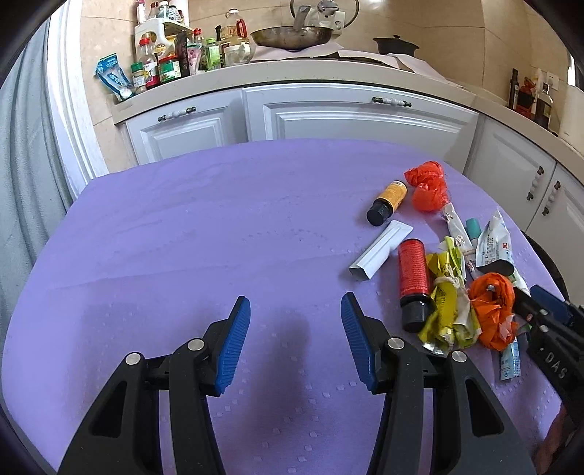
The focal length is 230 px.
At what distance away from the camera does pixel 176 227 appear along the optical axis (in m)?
0.22

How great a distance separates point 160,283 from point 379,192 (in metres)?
0.26

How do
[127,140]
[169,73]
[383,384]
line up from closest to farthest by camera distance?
[383,384]
[169,73]
[127,140]

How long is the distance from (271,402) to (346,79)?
2.155 ft

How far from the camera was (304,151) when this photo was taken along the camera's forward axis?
0.34m

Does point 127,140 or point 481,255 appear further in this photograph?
point 127,140

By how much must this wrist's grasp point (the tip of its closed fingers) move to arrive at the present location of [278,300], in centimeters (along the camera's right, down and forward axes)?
(-1.1, 0.5, 2.4)

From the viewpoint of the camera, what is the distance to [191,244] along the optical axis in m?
0.20

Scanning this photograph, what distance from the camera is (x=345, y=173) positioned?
289 mm

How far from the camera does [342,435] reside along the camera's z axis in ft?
0.29

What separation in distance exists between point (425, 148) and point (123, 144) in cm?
96.8

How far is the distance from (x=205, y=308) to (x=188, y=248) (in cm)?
7.2

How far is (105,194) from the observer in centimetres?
30.0

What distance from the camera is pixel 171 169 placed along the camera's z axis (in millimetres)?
328

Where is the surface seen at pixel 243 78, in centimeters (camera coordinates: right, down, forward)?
(-13.2, -42.8, 44.5)

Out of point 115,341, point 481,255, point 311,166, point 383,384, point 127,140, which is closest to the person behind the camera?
point 383,384

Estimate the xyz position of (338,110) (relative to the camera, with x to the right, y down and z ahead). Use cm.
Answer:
(11.6, -35.4, 50.3)

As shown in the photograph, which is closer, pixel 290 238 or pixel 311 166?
pixel 290 238

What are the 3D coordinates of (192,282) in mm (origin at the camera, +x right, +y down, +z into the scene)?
(-84, 30, 168)

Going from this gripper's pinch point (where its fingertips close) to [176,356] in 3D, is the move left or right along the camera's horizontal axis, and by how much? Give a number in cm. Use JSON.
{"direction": "left", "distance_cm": 4.3}

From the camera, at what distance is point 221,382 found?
6.5 centimetres

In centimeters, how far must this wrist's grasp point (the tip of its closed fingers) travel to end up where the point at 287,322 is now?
2.1

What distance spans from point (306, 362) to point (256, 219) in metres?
0.15

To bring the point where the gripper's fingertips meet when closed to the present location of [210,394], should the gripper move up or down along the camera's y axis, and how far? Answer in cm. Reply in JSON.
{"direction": "down", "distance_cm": 1.7}

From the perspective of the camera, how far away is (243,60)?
0.51 meters

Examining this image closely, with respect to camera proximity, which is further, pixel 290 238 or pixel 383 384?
pixel 290 238

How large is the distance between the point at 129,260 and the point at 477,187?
0.50m
